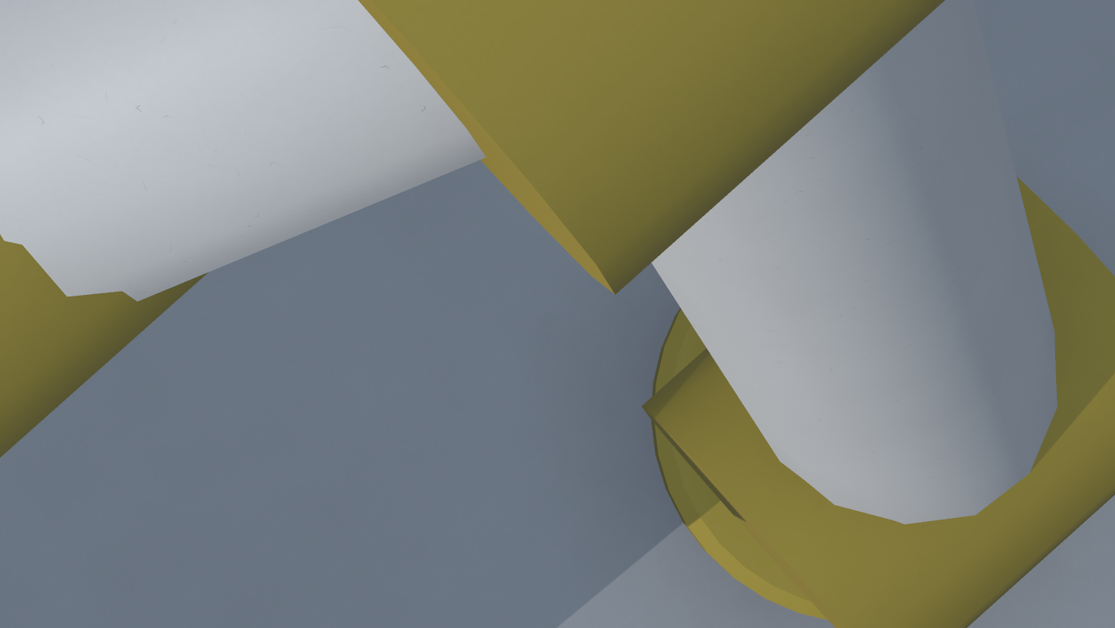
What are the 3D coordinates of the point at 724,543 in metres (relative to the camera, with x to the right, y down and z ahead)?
(0.044, 0.061, 0.855)

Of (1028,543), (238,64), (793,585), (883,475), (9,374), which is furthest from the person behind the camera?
(793,585)

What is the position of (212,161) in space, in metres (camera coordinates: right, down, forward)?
(-0.045, -0.020, 0.420)

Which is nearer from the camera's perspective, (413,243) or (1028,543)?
(1028,543)

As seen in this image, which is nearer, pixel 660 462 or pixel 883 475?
pixel 883 475

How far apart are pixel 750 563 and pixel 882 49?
0.451m

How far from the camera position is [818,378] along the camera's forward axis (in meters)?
0.570

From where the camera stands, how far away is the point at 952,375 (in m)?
0.592

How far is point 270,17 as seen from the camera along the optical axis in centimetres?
40.6

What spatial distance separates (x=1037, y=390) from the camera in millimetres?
658

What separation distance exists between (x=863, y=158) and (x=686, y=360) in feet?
1.273

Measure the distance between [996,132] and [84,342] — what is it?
6.63 inches

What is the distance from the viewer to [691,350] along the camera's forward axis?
0.856 m

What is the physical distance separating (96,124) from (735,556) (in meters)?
0.457

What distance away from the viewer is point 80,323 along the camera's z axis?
0.446 metres

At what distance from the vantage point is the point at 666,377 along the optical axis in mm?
858

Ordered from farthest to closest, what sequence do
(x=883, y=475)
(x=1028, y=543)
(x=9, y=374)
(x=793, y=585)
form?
(x=793, y=585), (x=1028, y=543), (x=883, y=475), (x=9, y=374)

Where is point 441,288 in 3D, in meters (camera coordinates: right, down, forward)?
(-0.032, -0.007, 0.892)

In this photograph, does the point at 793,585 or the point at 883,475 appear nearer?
the point at 883,475

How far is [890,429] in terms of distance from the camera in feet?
1.998

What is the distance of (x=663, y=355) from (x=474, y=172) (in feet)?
0.258

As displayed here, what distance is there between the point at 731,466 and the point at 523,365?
206mm

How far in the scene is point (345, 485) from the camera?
89.0cm
